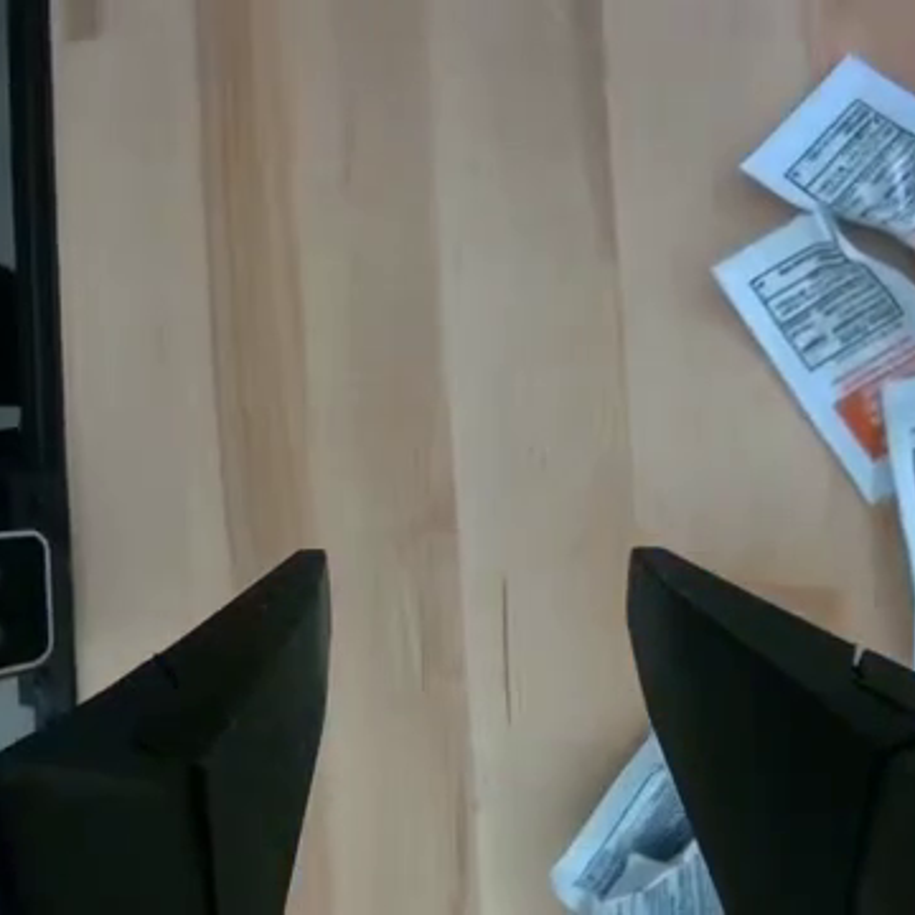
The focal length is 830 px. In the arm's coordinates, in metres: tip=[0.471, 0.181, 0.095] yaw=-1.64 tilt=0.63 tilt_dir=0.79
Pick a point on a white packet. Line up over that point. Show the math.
White packet: at (867, 153)
Going straight down, the gripper lands at: (666, 549)
Offset right in the image ≈ 0.043 m
Offset up in the image ≈ 0.086 m
Image right, in the arm's axes = (cos(yaw), sin(yaw)) = (cos(-1.64), sin(-1.64)) = (-0.069, -0.998)
Image up, in the arm's axes = (-sin(yaw), cos(yaw)) = (0.998, -0.069)
Move = offset right · image right + offset up · image up = 0.043 · (-0.069, -0.998) + 0.086 · (0.998, -0.069) = (0.083, -0.049) m
New position = tip + move = (0.471, 0.181) + (0.083, -0.049) = (0.554, 0.132) m
Length of the move = √(0.083² + (-0.049)²) = 0.096 m
Lined up to begin with (within 0.02 m)? 0.096 ≥ 0.02, so no
